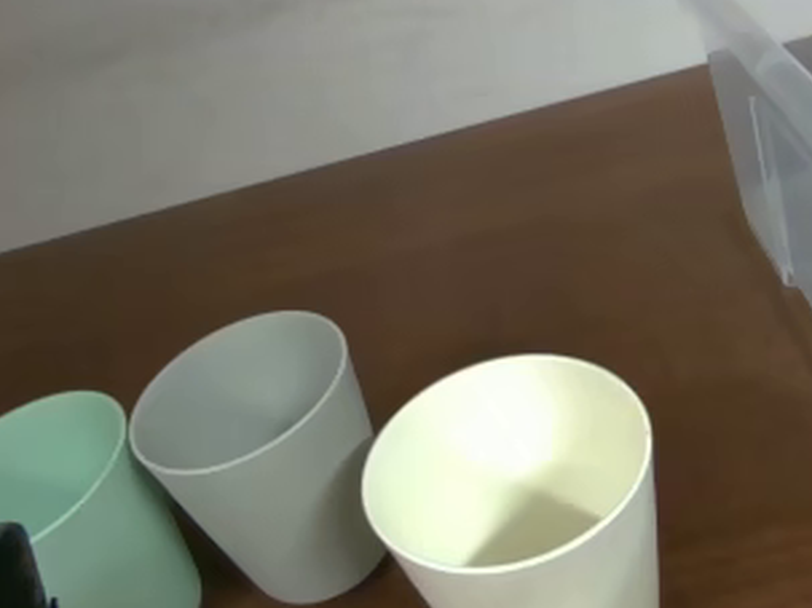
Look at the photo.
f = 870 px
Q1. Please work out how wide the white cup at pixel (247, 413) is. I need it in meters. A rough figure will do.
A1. 0.07 metres

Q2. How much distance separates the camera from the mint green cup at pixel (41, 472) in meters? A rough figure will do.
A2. 0.32 metres

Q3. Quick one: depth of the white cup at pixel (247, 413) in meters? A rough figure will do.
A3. 0.33 metres

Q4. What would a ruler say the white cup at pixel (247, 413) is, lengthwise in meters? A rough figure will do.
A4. 0.10 metres

